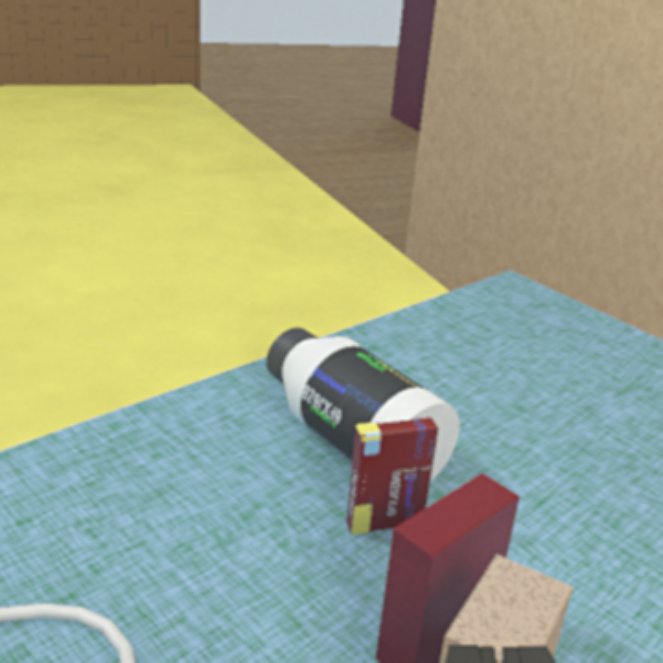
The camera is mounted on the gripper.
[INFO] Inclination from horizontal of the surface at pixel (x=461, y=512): 0°
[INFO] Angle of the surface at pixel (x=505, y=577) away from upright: 90°
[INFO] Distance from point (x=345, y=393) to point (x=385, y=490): 0.05 m
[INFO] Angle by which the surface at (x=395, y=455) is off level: 90°
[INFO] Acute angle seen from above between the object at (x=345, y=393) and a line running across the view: 52°
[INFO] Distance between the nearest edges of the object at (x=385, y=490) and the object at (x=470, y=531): 0.04 m
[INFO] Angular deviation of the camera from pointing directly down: 62°
